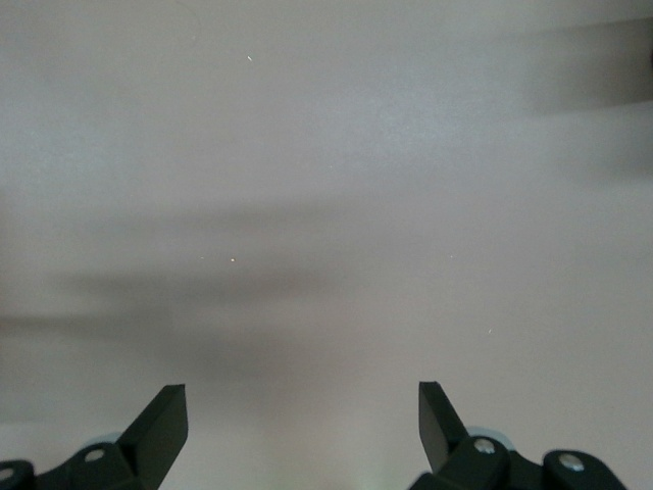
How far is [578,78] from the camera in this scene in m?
0.498

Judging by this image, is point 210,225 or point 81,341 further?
point 81,341

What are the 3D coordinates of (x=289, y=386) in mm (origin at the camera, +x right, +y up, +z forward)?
(-62, -218, 614)

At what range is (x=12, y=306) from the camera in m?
0.606

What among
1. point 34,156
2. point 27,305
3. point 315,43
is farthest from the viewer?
point 27,305

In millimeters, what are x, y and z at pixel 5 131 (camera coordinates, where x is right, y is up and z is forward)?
(-451, 161, 546)

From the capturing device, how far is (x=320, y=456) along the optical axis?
0.640m

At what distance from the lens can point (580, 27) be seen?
48.5 cm

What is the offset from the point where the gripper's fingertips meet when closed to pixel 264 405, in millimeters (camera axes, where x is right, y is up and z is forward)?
(-91, -192, 460)

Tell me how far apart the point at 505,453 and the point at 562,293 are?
1.780 feet

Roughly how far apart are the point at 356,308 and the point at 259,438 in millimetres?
274

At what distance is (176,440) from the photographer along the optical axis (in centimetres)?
14.1

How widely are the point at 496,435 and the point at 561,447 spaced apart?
0.106 m

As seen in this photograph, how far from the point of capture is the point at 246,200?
1.813 feet

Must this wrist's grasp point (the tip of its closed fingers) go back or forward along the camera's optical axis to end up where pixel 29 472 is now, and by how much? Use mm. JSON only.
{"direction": "back", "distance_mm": 67}

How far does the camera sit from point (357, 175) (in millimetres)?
538

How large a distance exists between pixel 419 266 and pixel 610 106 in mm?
319

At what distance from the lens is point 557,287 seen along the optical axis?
1.835ft

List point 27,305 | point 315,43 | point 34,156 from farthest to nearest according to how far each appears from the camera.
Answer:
1. point 27,305
2. point 34,156
3. point 315,43

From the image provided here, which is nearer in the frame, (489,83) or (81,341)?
(489,83)

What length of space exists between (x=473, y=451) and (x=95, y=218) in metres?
0.607

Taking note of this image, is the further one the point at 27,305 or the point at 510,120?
the point at 27,305

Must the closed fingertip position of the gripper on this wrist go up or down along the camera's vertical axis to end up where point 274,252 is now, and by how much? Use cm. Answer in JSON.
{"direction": "up", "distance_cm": 5.1}

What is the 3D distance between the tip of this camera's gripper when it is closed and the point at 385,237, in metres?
0.408

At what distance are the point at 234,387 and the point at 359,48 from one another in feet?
1.718

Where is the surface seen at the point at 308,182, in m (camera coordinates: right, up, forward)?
(-0.028, 0.088, 0.543)

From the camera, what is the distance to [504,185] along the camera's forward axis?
1.746 ft
